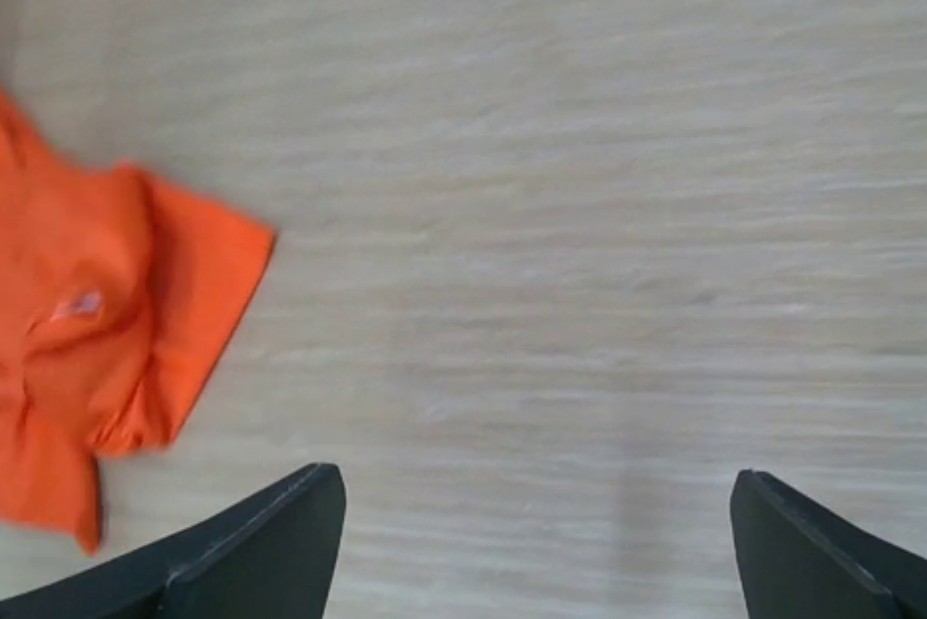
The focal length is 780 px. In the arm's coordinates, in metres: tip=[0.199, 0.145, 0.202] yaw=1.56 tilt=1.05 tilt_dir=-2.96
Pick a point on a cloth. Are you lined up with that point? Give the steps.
Cloth: pixel (90, 289)
Where the gripper would land if lowered straight down: (684, 500)
Gap right in the image ≈ -0.294 m
Gap up in the image ≈ 0.104 m
Image right, in the arm's axes = (cos(yaw), sin(yaw)) = (cos(1.56), sin(1.56)) = (0.011, 1.000)
Image up, in the arm's axes = (-sin(yaw), cos(yaw)) = (-1.000, 0.011)
Move = gap right · image right + gap up · image up = -0.294 · (0.011, 1.000) + 0.104 · (-1.000, 0.011) = (-0.107, -0.293) m
Target = tip + move = (0.199, 0.145) + (-0.107, -0.293) = (0.092, -0.148) m
Length of the move = √((-0.107)² + (-0.293)²) = 0.312 m
Lined up (within 0.02 m)? 0.312 ≥ 0.02, so no
